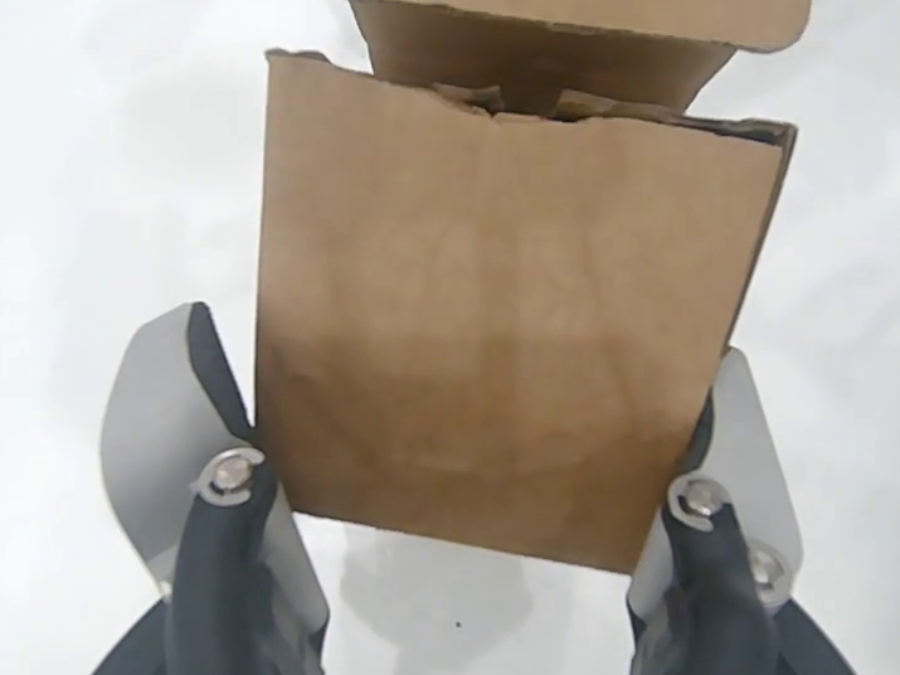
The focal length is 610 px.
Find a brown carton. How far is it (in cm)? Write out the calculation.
Position in the image: (504, 270)
Edges: (265, 186), (756, 257)
Size in the image = sqrt((756 - 265)^2 + (257 - 186)^2) = 496 px
True size ≈ 7.7 cm
Depth = focal length * true size / size in the image = 610 * 7.7 / 496 = 9.5 cm
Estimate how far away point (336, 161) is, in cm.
9.1
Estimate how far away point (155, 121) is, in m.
0.229
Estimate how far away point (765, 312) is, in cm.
20.3
